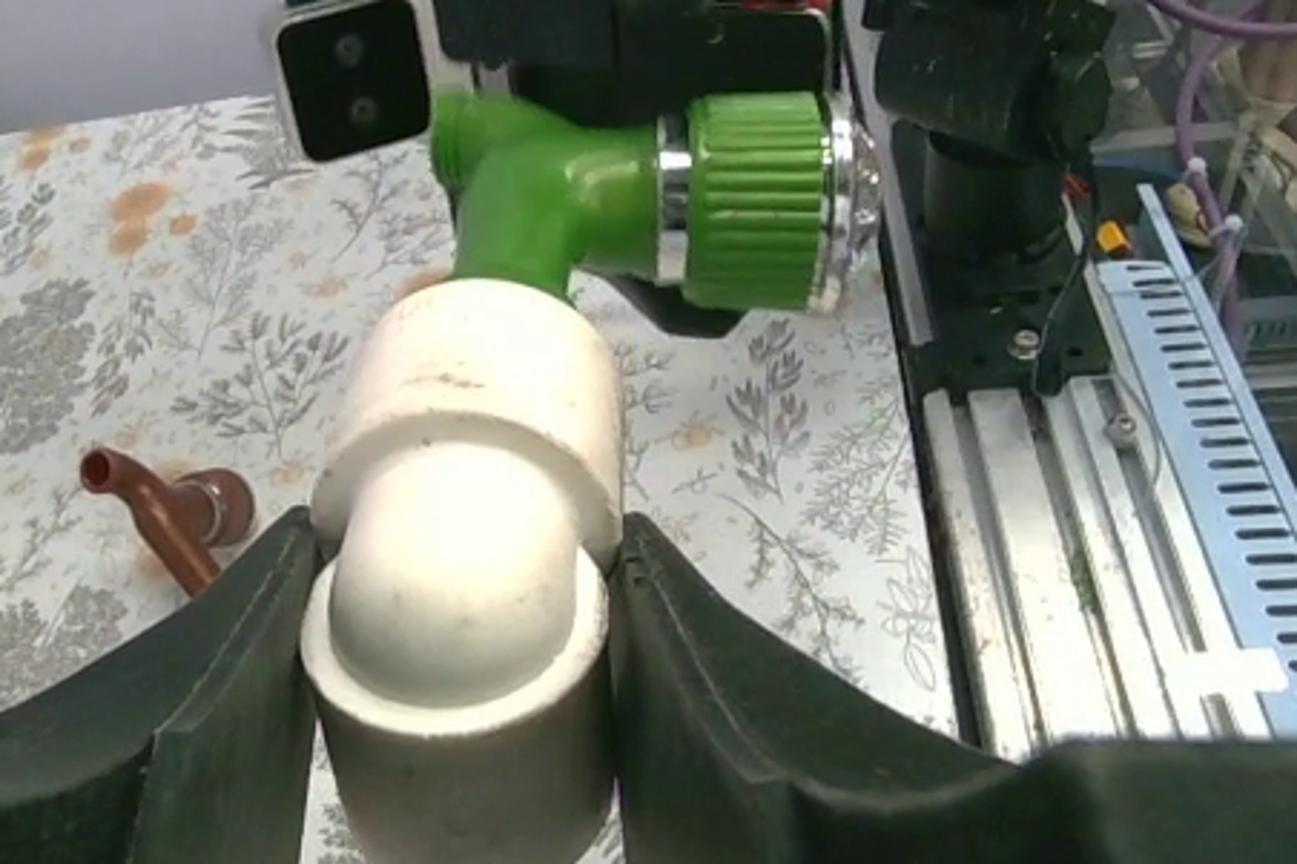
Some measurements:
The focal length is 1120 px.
**Question:** narrower than 0.37 in, the ribbed green knob?
**Answer:** Nope

**Question:** Give me the longest visible dimension of the ribbed green knob.
**Answer:** Roughly 1.4 in

**Question:** Find the depth of the white fitting @ (x=469, y=506).
**Answer:** Roughly 4.5 in

**Question:** Determine the distance from the ribbed green knob @ (x=756, y=147) to the white fitting @ (x=469, y=506).
**Answer:** Roughly 4.0 in

